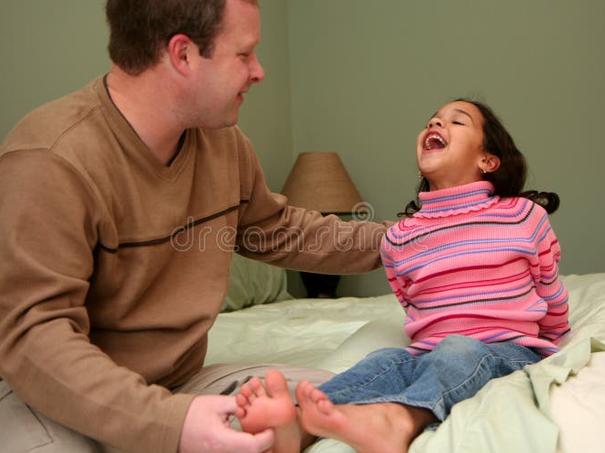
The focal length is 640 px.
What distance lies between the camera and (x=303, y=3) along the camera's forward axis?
3.57 metres

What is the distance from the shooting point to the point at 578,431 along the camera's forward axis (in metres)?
0.79

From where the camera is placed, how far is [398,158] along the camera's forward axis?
334 centimetres

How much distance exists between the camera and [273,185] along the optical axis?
349 centimetres

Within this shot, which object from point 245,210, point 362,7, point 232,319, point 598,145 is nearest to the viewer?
point 245,210

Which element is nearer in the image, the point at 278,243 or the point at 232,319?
the point at 278,243

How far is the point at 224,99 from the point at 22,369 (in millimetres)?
546

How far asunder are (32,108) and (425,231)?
1.31m

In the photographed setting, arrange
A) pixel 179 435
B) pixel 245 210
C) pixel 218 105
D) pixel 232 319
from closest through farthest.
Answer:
1. pixel 179 435
2. pixel 218 105
3. pixel 245 210
4. pixel 232 319

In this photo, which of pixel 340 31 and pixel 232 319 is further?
pixel 340 31

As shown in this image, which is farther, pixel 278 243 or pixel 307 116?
pixel 307 116

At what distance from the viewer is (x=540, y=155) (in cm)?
301

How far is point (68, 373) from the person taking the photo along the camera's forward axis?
84 cm

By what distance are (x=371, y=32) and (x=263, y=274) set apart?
1.55m

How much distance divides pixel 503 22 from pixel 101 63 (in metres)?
1.88

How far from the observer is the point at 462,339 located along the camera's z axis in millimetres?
1113

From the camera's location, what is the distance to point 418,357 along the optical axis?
1.21 metres

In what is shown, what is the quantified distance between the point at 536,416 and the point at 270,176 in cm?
271

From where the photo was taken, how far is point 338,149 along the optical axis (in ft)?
11.6

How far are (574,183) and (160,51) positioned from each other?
2414 millimetres

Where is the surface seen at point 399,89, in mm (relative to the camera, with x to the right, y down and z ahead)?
(507, -713, 3321)

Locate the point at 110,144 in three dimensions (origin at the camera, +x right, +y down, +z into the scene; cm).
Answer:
(-31, -13, 105)

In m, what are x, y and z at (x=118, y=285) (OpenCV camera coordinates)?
(-0.31, 0.10, 1.06)
